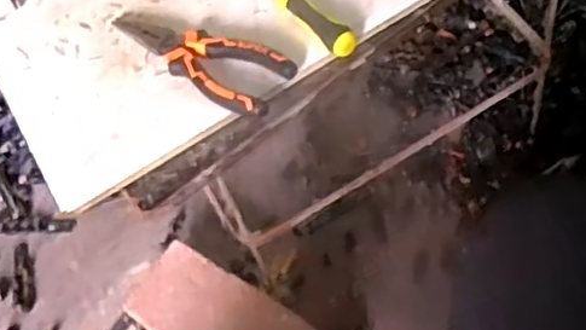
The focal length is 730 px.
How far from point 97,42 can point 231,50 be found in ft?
0.361

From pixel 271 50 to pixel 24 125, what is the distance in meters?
0.180

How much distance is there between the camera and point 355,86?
3.344ft

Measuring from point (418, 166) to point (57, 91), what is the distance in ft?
1.716

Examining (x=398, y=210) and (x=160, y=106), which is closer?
(x=160, y=106)

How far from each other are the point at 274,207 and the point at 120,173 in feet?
1.566

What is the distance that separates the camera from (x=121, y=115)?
1.743 ft

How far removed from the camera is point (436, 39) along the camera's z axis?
40.52 inches

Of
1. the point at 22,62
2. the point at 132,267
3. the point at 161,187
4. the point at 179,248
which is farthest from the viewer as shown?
the point at 132,267

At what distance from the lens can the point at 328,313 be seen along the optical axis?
34.65 inches

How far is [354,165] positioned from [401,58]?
170mm

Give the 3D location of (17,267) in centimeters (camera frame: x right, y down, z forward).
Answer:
(-35.2, 13.1, 98.4)

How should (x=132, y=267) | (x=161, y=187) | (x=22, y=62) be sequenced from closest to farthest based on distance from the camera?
(x=161, y=187) → (x=22, y=62) → (x=132, y=267)

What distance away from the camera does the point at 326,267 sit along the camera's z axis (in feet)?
3.013

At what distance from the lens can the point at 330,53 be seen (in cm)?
52.0

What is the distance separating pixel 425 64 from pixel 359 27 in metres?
0.509

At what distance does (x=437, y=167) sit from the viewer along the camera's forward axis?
0.933 metres

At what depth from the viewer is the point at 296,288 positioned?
2.963 ft

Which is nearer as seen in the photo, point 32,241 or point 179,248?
point 179,248

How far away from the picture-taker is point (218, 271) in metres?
0.834

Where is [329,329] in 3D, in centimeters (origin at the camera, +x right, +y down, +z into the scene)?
(4.3, 19.2, 86.8)

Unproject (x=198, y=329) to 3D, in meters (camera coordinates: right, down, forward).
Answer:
(-0.100, 0.176, 0.809)
